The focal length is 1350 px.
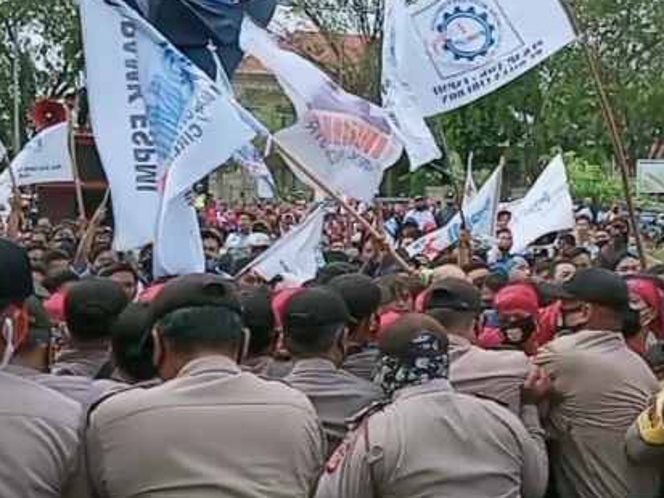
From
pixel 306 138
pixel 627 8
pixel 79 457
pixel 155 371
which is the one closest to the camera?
pixel 79 457

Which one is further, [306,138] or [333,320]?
[306,138]

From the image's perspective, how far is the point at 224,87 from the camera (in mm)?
8796

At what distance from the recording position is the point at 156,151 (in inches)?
304

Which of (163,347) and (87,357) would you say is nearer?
(163,347)

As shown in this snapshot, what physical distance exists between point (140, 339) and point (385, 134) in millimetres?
5375

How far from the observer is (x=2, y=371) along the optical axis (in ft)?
11.0

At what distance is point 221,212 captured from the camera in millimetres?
31033

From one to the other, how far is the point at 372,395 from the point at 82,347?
1125 millimetres

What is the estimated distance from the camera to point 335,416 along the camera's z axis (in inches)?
182

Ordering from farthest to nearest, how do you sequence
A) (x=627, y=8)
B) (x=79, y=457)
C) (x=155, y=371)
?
(x=627, y=8), (x=155, y=371), (x=79, y=457)

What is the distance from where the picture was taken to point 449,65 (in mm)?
9736

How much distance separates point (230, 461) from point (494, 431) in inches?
38.2

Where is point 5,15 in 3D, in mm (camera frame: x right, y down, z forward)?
(-11104, -7967, 46189)

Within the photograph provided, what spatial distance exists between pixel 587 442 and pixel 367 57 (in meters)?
39.8

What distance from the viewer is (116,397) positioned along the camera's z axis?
3.61 m

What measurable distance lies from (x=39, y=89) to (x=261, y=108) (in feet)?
27.3

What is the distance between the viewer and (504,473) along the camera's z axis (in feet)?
13.4

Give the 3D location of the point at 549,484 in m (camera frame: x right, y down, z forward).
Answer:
(0.81, 0.88, 5.01)

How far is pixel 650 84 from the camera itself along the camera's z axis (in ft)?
157

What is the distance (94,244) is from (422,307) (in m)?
8.15

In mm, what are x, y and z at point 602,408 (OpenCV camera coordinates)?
(977, 579, 4843)

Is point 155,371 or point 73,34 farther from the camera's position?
point 73,34
